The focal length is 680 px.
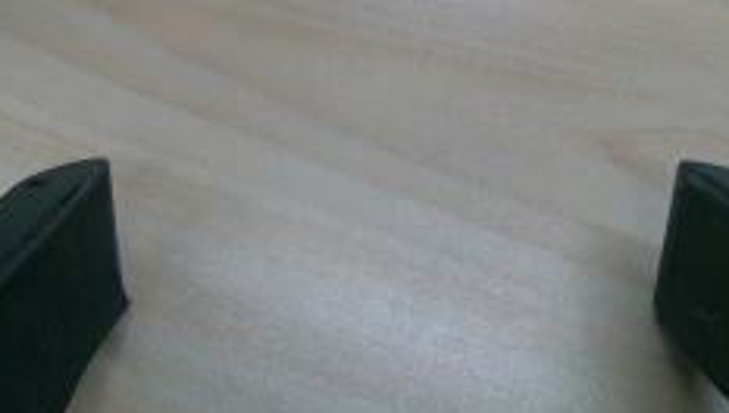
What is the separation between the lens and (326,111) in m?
0.12

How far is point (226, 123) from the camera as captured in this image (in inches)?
4.68

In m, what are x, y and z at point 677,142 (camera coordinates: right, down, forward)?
(0.055, -0.012, 0.122)

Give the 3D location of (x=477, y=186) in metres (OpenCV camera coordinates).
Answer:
(0.019, -0.004, 0.117)

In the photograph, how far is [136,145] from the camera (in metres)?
0.12

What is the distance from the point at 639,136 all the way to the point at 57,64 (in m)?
0.11

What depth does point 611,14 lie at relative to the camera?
0.13 m

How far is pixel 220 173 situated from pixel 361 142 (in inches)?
0.98

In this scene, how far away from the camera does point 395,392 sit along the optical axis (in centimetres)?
10.4

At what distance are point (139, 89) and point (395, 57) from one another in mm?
48

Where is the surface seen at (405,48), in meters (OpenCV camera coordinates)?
(0.008, -0.030, 0.126)

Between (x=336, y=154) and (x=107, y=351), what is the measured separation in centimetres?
4.8

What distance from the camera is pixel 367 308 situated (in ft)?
0.35

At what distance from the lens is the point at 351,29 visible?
127mm

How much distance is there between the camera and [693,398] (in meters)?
0.10

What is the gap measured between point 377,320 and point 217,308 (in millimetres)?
25

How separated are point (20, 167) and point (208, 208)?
3.4 cm

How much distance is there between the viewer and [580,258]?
0.371 ft
